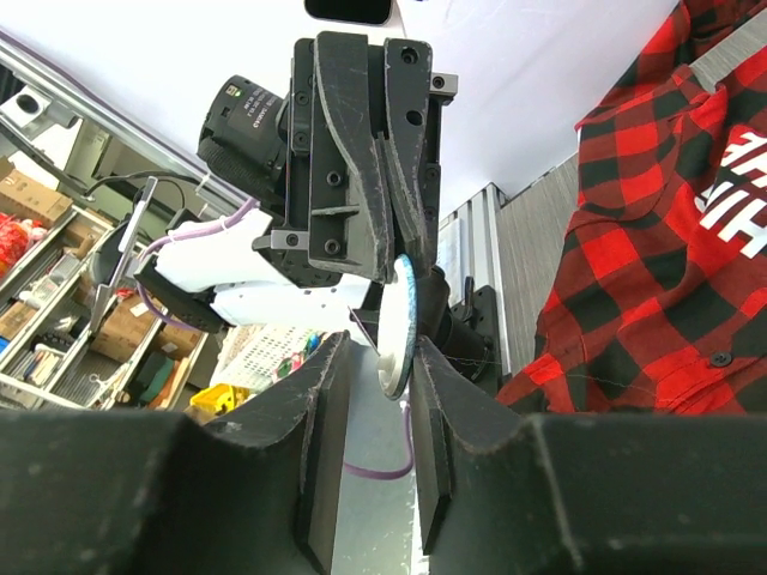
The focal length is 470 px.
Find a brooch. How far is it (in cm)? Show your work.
Location: (398, 321)
Opposite edges: (391, 399), (402, 255)
Apparent size = sqrt((402 - 391)^2 + (399 - 255)^2) = 144 px
True size: about 4.3 cm
Distance = focal length * true size / apparent size = 470 * 4.3 / 144 = 14.0 cm
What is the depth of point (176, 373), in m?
3.635
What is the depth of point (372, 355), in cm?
70.7
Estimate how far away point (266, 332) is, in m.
0.879
